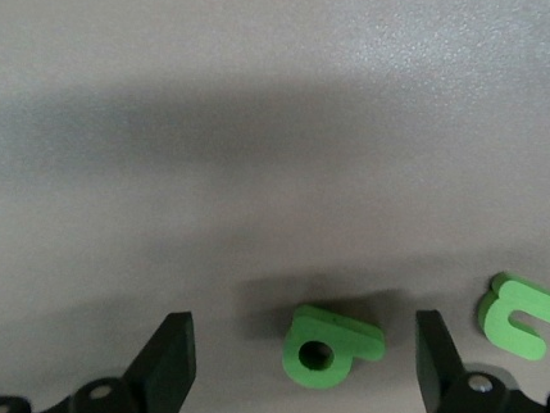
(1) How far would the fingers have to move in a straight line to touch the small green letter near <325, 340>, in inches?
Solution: 0.3 in.
